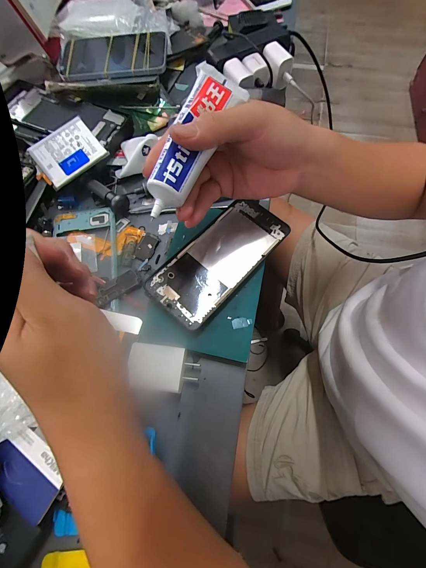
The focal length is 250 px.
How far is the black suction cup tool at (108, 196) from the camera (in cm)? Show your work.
Edge pixels: (90, 179), (127, 213)
Actual span parallel to the image plane ≈ 6.2 cm
Span in pixels = √((127 − 90)² + (213 − 179)²) = 50 px
Depth = focal length × actual span / span in pixels = 250 × 6.2 / 50 = 31.0 cm
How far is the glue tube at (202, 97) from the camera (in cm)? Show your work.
Edge pixels: (234, 83), (151, 216)
Actual span parallel to the image plane ≈ 12.1 cm
Span in pixels = √((234 − 151)² + (216 − 83)²) = 157 px
Depth = focal length × actual span / span in pixels = 250 × 12.1 / 157 = 19.3 cm
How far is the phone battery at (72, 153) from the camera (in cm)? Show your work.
Edge pixels: (38, 171), (92, 133)
Actual span parallel to the image plane ≈ 8.0 cm
Span in pixels = √((92 − 38)² + (171 − 133)²) = 66 px
Depth = focal length × actual span / span in pixels = 250 × 8.0 / 66 = 30.3 cm
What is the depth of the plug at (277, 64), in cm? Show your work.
Edge pixels: (271, 41), (285, 87)
Actual span parallel to the image plane ≈ 7.3 cm
Span in pixels = √((285 − 271)² + (87 − 41)²) = 48 px
Depth = focal length × actual span / span in pixels = 250 × 7.3 / 48 = 38.0 cm
